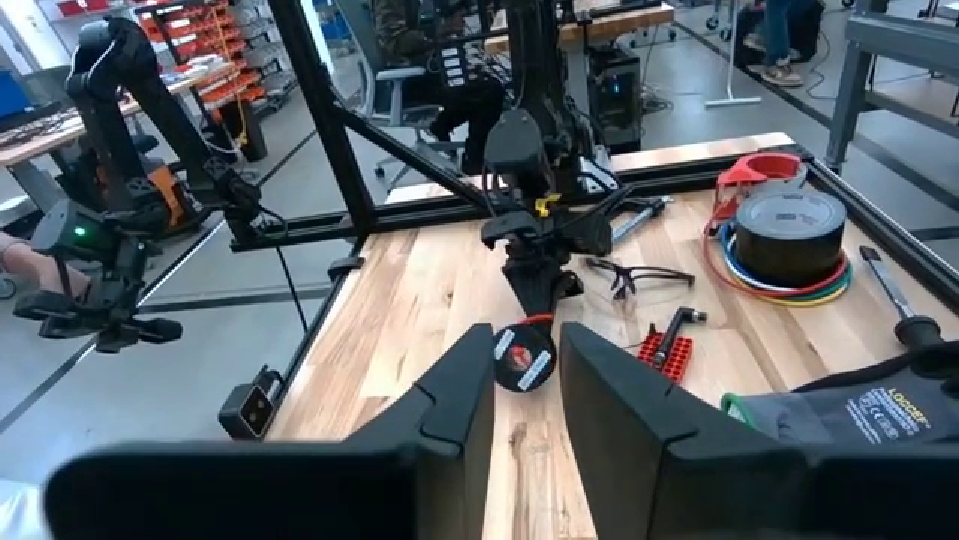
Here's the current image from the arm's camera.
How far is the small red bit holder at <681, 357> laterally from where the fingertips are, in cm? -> Right 19.5 centimeters.
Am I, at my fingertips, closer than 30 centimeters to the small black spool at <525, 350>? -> No.
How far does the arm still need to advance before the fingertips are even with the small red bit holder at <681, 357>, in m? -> 0.330 meters.
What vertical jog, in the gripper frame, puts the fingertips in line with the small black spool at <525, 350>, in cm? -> Down 19.8 centimeters.
